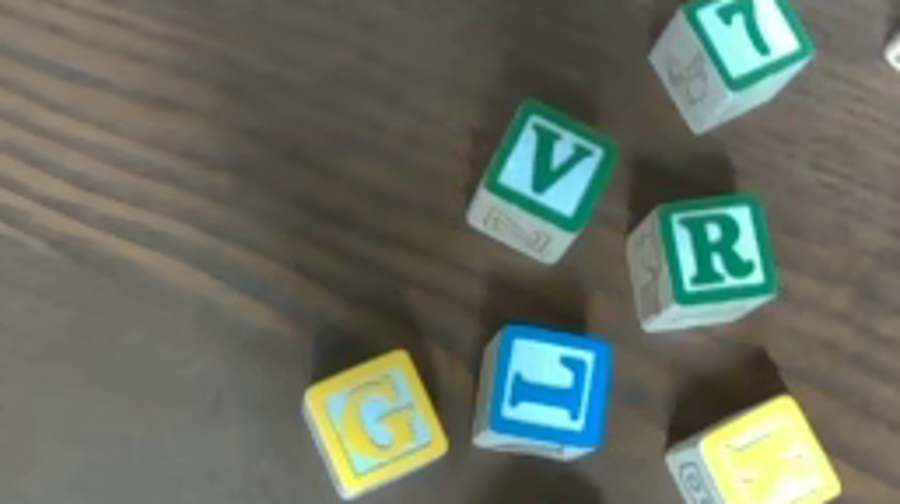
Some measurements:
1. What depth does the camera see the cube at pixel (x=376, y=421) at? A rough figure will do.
Roughly 30 cm
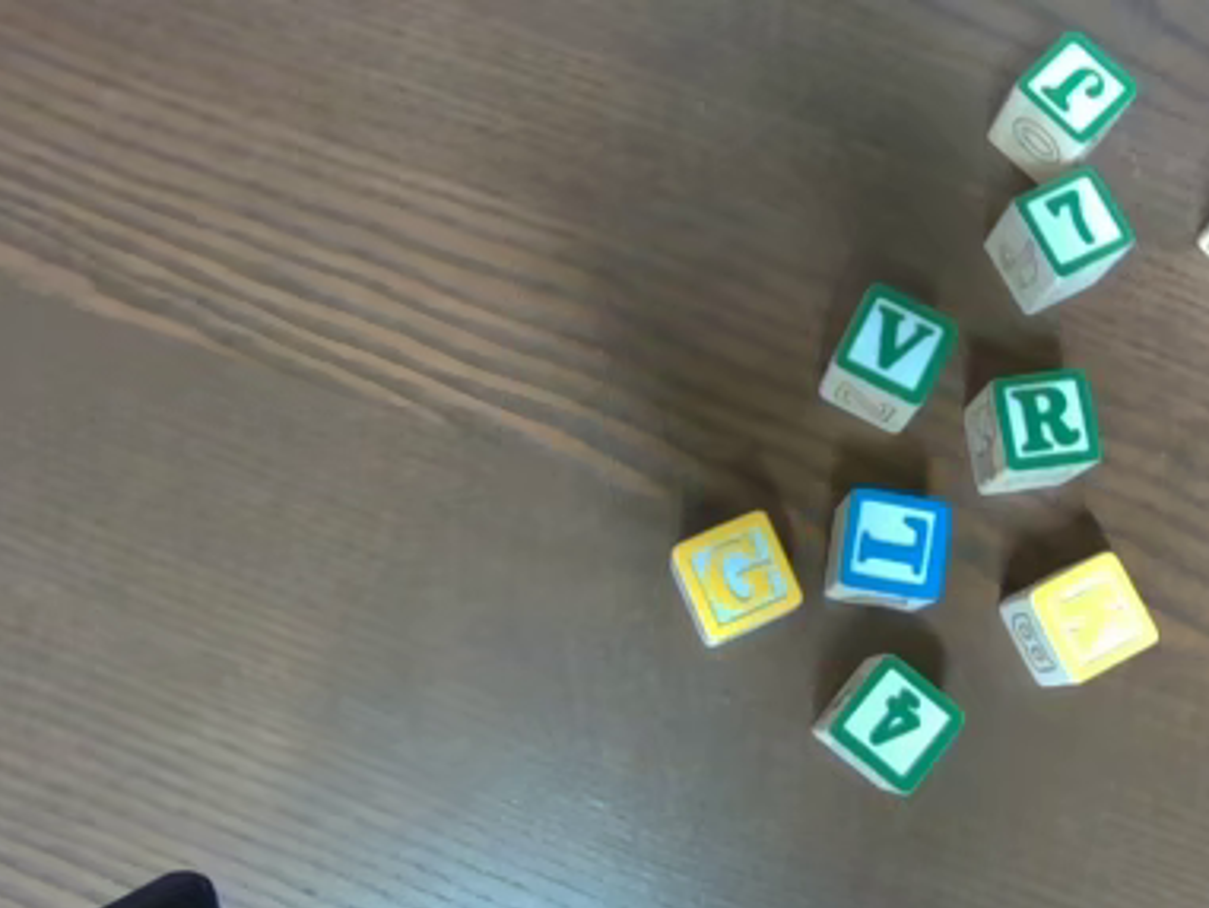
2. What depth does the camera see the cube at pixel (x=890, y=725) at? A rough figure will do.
Roughly 30 cm
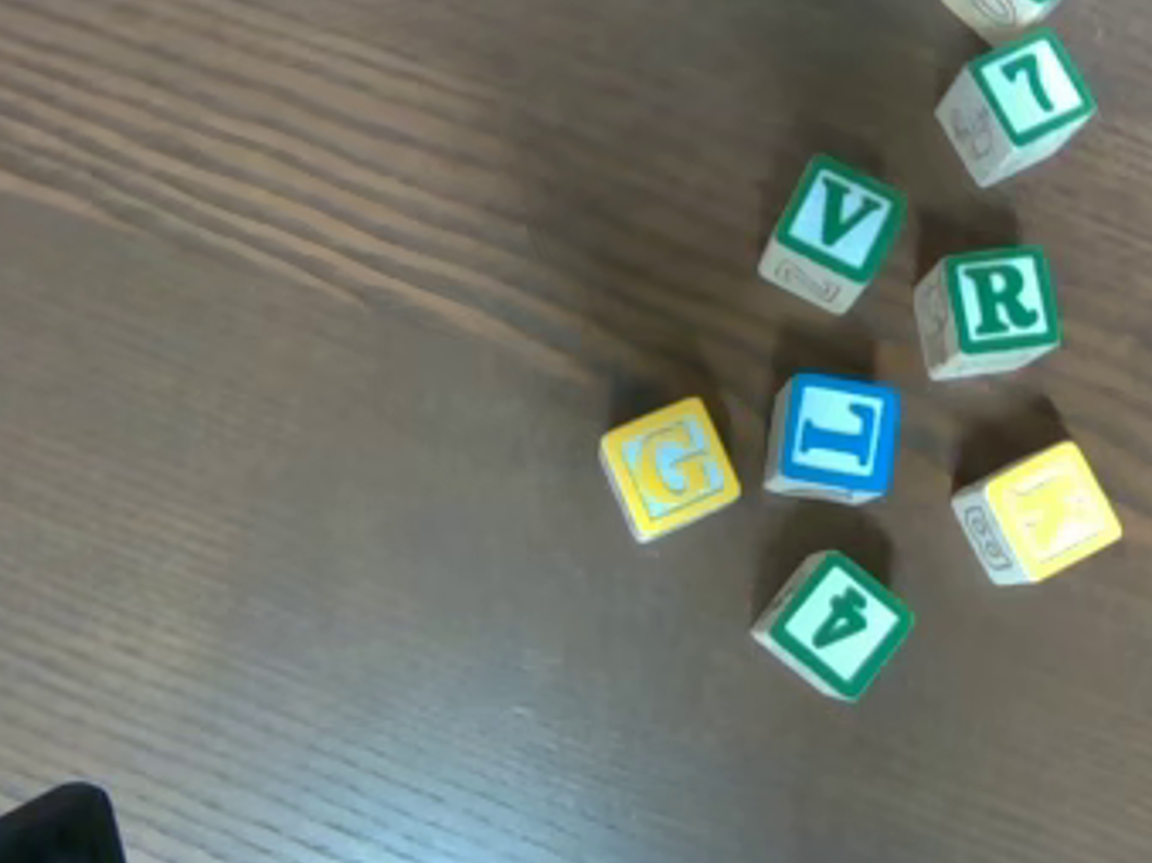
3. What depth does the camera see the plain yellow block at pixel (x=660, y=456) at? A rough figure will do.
Roughly 30 cm
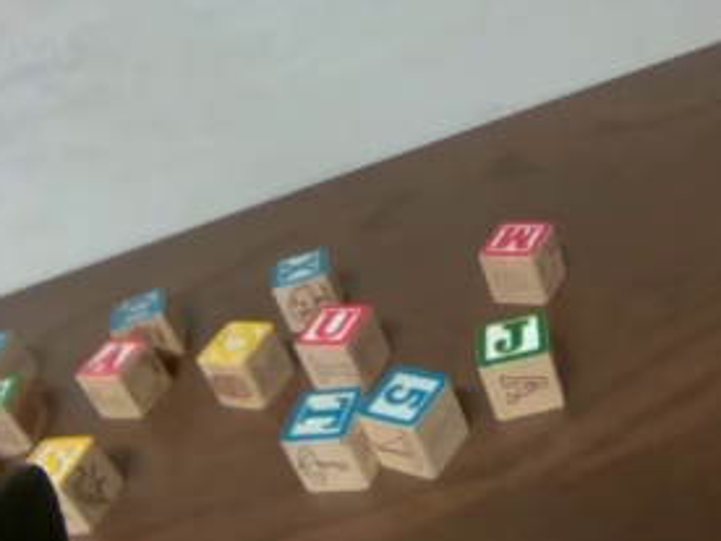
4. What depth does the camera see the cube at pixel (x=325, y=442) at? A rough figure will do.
Roughly 33 cm
